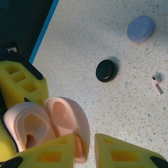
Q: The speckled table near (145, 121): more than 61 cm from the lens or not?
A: no
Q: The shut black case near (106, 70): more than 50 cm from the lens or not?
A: no
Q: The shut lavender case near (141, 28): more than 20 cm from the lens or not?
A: yes
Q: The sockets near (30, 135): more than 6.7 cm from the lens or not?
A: yes
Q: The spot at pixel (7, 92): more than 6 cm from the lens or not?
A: yes
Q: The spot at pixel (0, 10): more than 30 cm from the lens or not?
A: yes
